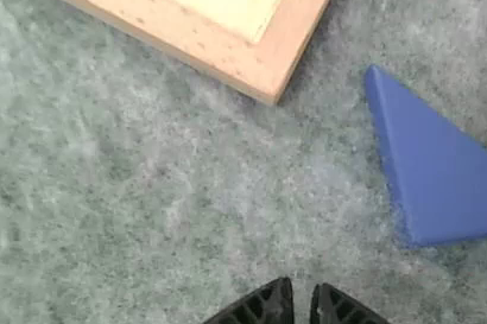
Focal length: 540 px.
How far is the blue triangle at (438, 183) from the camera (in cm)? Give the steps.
Actual span ≈ 3.2 cm
Endpoints: (401, 233), (473, 138)
Span in pixels = sqrt((473 - 401)^2 + (233 - 138)^2) = 119 px
Distance from the camera = focal length * actual span / span in pixels = 540 * 3.2 / 119 = 14.5 cm
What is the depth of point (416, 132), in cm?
14.1
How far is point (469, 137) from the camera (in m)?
0.144
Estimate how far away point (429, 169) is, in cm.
14.0
